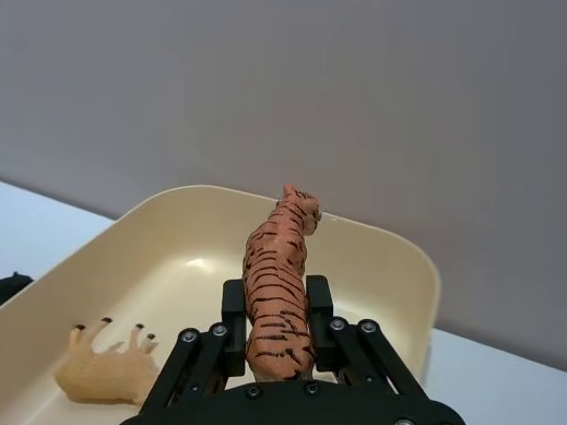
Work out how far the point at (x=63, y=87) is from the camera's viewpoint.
0.39 m
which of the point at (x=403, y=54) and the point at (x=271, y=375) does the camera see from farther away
the point at (x=403, y=54)
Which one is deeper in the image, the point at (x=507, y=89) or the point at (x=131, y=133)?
the point at (x=131, y=133)
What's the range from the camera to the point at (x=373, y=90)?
0.27 m
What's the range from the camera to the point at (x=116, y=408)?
0.29 m
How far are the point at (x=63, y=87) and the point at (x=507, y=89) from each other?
0.37 m
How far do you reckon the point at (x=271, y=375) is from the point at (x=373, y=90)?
0.19 m
